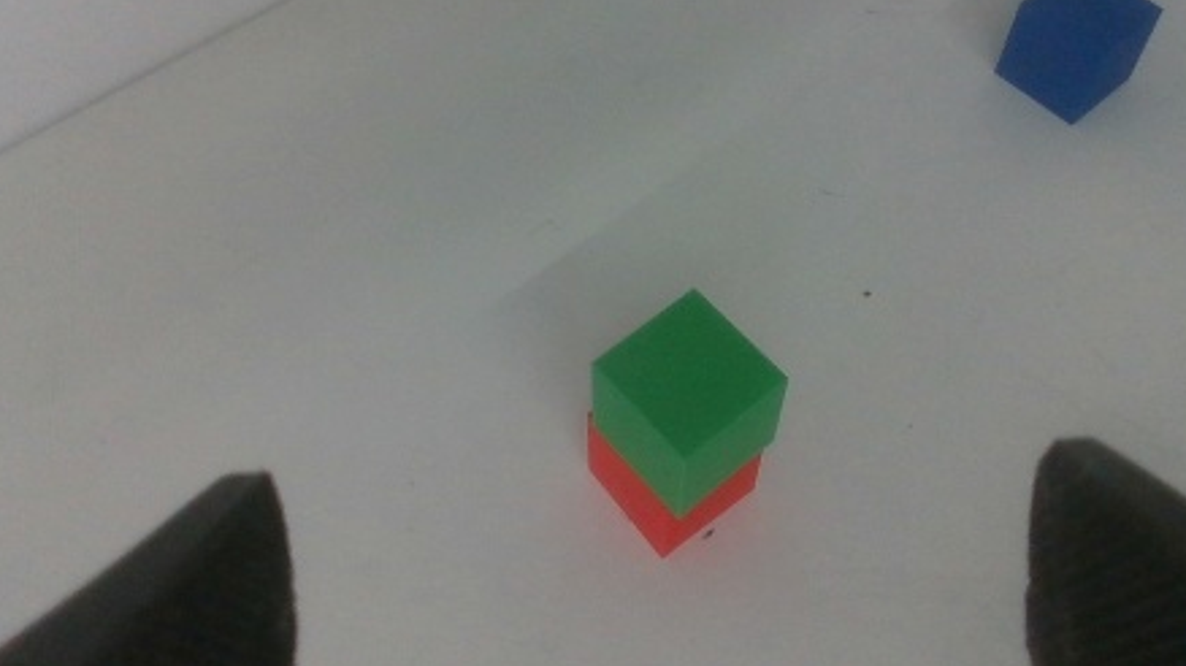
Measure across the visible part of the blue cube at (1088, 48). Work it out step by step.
Actual span ≈ 7.0 cm
Edges: (1020, 5), (1130, 75)
Span in the image = sqrt((1130 - 1020)^2 + (75 - 5)^2) = 130 px
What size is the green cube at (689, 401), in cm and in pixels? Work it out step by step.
Actual span ≈ 6.3 cm
Edges: (632, 336), (743, 462)
Span in the image = sqrt((743 - 632)^2 + (462 - 336)^2) = 168 px
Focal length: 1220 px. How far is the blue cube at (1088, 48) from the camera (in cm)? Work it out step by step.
Distance = focal length * actual span / span in the image = 1220 * 7.0 / 130 = 65.7 cm
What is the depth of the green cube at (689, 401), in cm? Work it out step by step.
Distance = focal length * actual span / span in the image = 1220 * 6.3 / 168 = 45.8 cm
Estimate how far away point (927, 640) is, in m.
0.475
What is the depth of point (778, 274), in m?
0.588
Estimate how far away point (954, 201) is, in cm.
61.2
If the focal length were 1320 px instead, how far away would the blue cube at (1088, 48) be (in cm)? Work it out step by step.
Distance = focal length * actual span / span in the image = 1320 * 7.0 / 130 = 71.1 cm
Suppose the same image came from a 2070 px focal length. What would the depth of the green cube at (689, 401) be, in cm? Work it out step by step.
Distance = focal length * actual span / span in the image = 2070 * 6.3 / 168 = 77.6 cm
